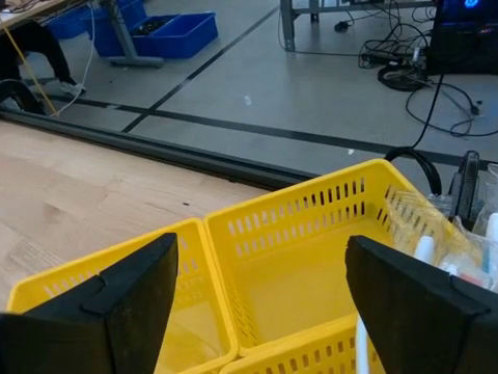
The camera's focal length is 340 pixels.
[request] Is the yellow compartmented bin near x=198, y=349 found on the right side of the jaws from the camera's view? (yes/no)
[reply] No.
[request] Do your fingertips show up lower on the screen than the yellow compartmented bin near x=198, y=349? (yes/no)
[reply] No.
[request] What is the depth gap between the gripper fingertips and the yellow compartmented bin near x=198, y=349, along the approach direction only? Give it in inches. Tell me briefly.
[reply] Still 3.7 inches.
